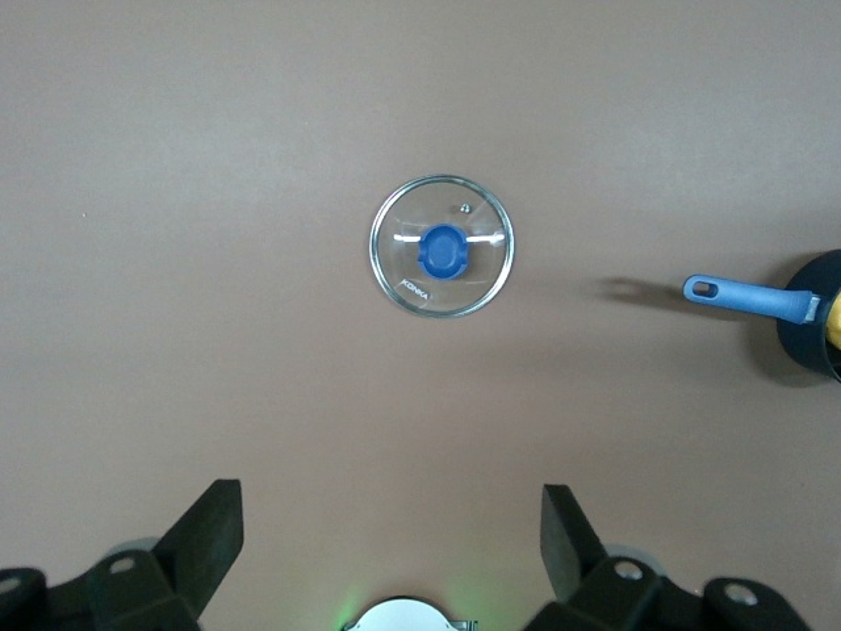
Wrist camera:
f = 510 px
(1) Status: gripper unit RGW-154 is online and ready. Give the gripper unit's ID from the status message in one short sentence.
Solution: The gripper unit's ID is RGW-154.
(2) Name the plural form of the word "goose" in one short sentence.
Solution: The plural of "goose" is "geese".
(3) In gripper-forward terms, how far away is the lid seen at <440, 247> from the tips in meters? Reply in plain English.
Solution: 0.409 meters more.
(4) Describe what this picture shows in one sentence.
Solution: A round glass lid with a blue knob lies on a plain pale surface, with a blue-handled pan partly in view at the right and black gripper fingers at the bottom.
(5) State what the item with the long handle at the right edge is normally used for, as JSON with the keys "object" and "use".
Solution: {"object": "pan", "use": "cooking food"}
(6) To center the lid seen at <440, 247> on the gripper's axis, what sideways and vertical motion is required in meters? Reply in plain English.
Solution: Shift it 0.027 meters right and 0.108 meters up.
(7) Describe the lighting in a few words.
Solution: Soft and fairly dim, with some shadows.
